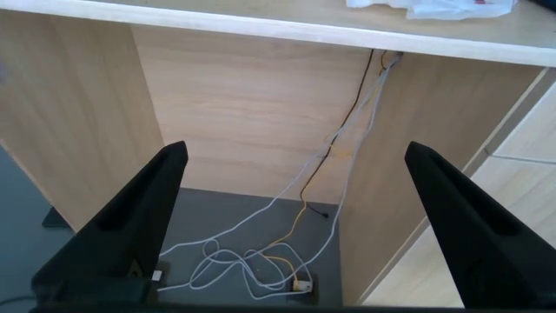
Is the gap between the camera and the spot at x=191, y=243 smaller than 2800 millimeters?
yes
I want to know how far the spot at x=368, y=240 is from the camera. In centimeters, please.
90.0 centimeters
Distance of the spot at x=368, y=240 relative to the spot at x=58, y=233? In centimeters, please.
123.6 centimeters
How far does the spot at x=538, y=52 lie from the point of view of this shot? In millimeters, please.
300 millimeters
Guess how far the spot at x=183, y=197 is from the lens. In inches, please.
53.5 inches
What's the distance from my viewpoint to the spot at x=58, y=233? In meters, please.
1.225 meters
